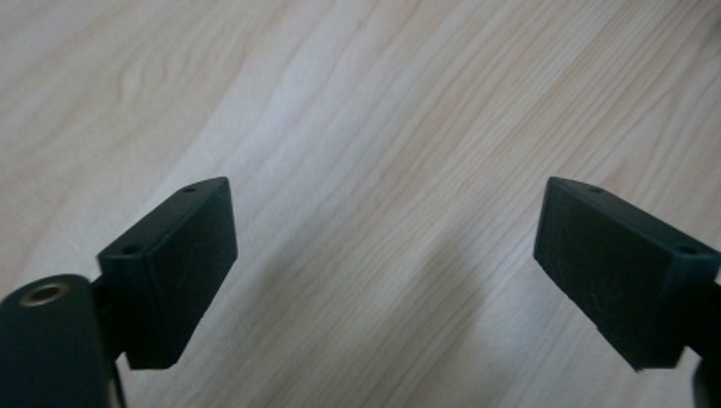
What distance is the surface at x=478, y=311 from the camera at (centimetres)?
11.6 cm

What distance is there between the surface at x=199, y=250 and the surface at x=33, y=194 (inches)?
3.3 in

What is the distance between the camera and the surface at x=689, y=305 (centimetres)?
6.2 cm

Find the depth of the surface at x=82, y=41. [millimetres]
140 mm

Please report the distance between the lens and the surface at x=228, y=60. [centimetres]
14.1 cm

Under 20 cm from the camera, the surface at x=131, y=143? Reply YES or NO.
YES

